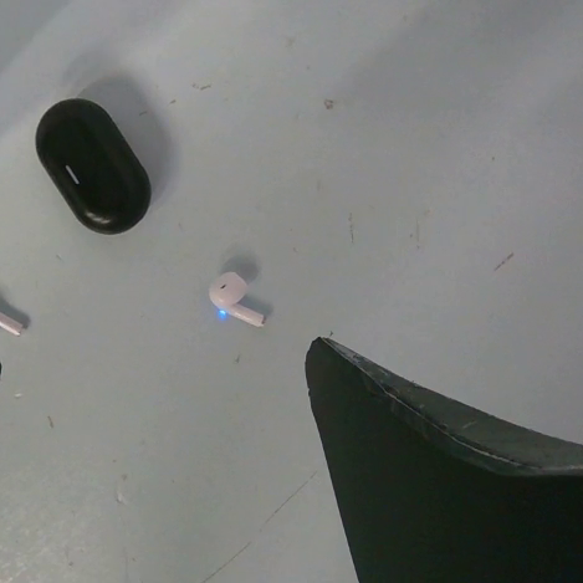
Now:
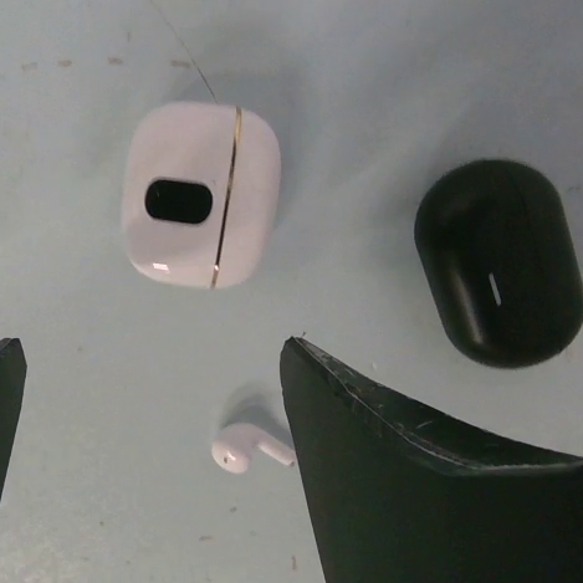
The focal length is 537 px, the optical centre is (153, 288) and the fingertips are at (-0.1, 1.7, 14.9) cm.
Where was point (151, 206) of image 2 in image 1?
out of view
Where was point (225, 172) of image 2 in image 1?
out of view
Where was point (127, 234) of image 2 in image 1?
out of view
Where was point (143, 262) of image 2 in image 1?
out of view
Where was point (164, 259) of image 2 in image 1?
out of view
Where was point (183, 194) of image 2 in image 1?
out of view
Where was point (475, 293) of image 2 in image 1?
[69, 181]
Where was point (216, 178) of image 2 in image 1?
out of view
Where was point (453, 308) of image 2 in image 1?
[68, 196]
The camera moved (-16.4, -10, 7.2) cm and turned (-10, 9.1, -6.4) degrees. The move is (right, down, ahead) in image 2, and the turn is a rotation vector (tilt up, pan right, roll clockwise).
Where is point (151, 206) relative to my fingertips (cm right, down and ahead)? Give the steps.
Same point in image 1: out of view, so can't triangulate
Estimated depth: about 15.2 cm
Right of the camera = (x - centre x) * depth / focal length = (151 - 153) * 15.2 / 537 = -0.1 cm
Down from the camera = (y - centre y) * depth / focal length = (206 - 288) * 15.2 / 537 = -2.3 cm
Offset = (right, down, depth) - fingertips = (-0.1, -2.3, 15.2) - (-0.1, 1.7, 14.9) = (0.0, -4.0, 0.3) cm
Would the fingertips close on that exact spot? no
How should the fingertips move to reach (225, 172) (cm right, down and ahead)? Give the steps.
Same point in image 1: out of view, so can't triangulate
Estimated depth: about 14.8 cm
Right of the camera = (x - centre x) * depth / focal length = (225 - 153) * 14.8 / 537 = 2.0 cm
Down from the camera = (y - centre y) * depth / focal length = (172 - 288) * 14.8 / 537 = -3.2 cm
Offset = (right, down, depth) - fingertips = (2.0, -3.2, 14.8) - (-0.1, 1.7, 14.9) = (2.1, -4.9, -0.1) cm
Would the fingertips close on that exact spot? no
